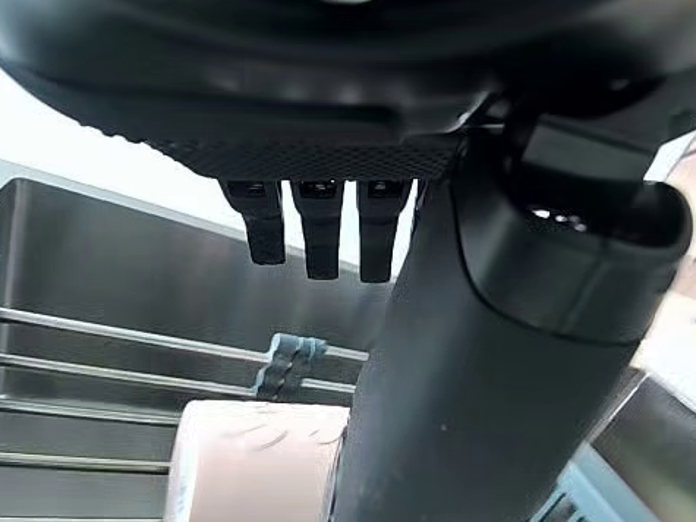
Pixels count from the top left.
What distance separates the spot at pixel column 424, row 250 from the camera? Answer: Close to 0.077 meters.
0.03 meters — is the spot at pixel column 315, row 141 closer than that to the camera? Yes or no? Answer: No.
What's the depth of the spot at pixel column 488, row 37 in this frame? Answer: 0.050 meters or so.
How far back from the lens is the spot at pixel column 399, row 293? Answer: Close to 0.084 meters.
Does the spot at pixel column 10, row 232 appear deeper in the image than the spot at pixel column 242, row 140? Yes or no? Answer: Yes.
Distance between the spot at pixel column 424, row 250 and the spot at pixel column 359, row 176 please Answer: About 0.020 meters, straight-line.
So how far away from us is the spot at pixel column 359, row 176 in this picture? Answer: Somewhere near 0.085 meters.
